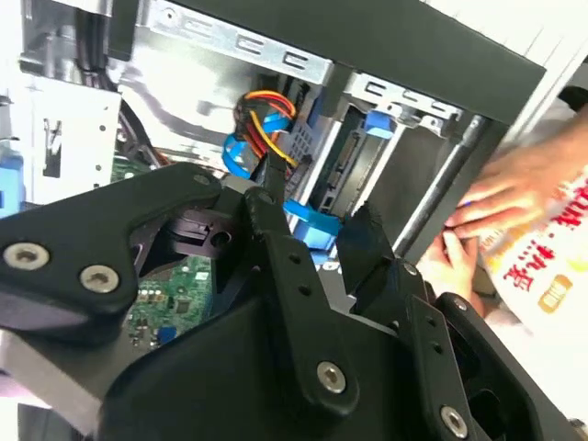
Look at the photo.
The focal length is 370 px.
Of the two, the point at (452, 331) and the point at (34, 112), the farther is the point at (34, 112).
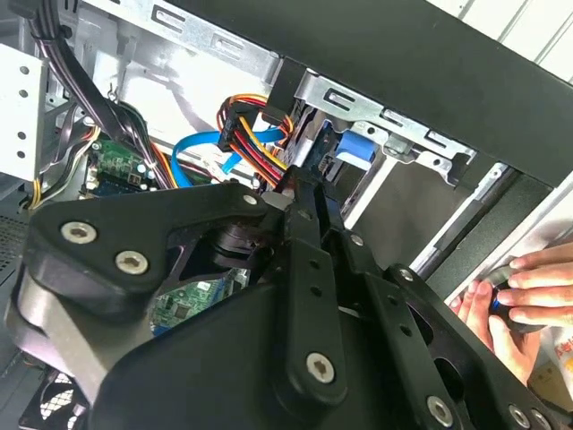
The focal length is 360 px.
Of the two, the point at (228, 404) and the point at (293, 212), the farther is the point at (293, 212).
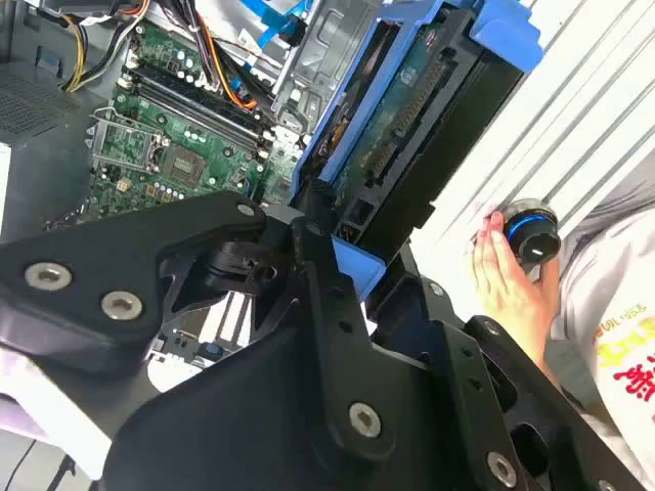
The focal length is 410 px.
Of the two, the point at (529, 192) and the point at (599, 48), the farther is the point at (529, 192).
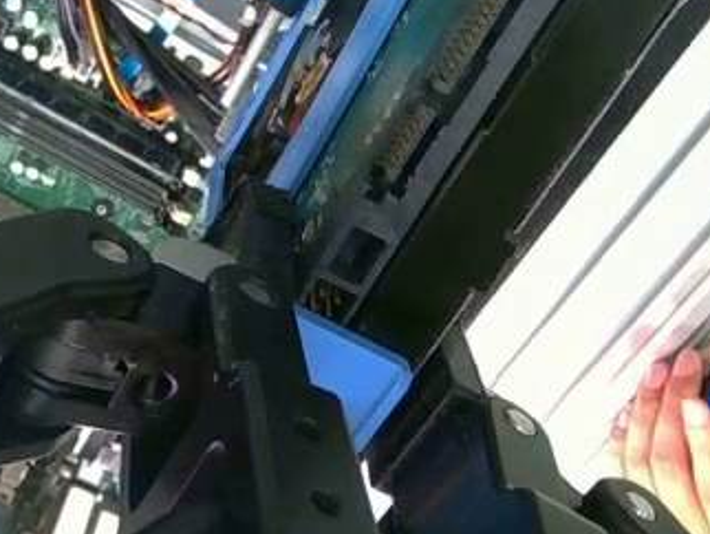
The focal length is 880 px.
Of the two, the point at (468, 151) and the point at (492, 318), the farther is the point at (492, 318).
